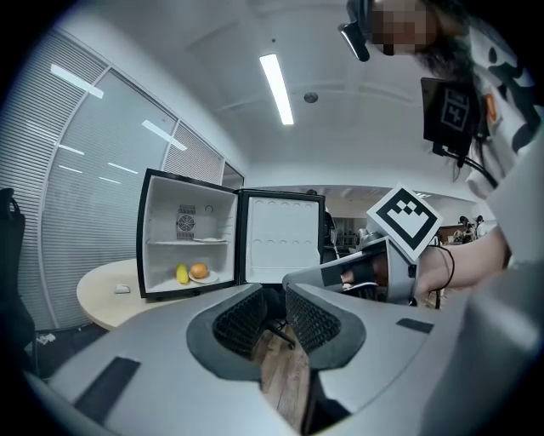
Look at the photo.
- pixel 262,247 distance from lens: 0.56 m.
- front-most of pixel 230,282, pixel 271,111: Pixel 230,282.
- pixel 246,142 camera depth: 2.97 m.
